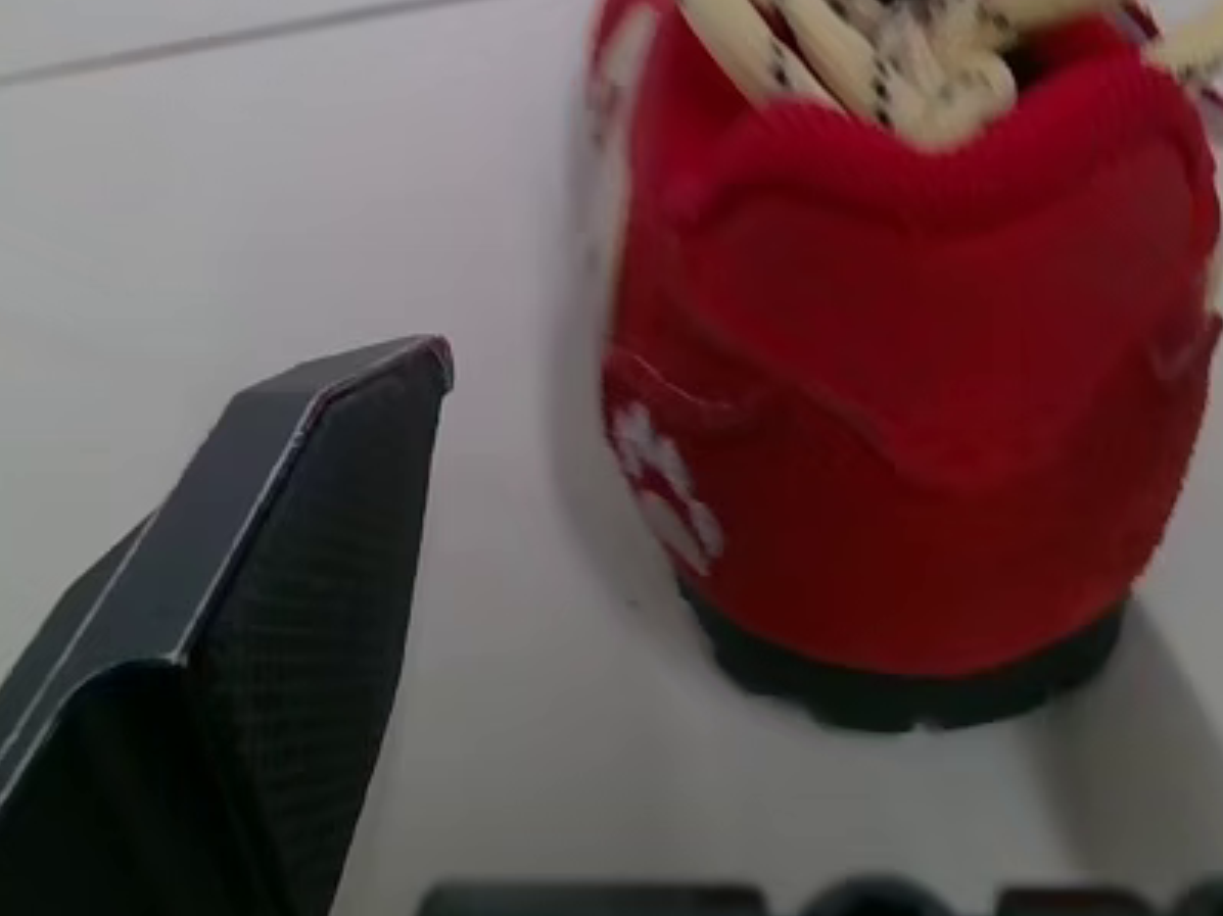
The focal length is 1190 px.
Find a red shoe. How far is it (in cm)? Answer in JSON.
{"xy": [905, 378], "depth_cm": 8.5}
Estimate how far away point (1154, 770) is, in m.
0.112
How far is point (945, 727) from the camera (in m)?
0.116
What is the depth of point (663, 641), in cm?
12.2
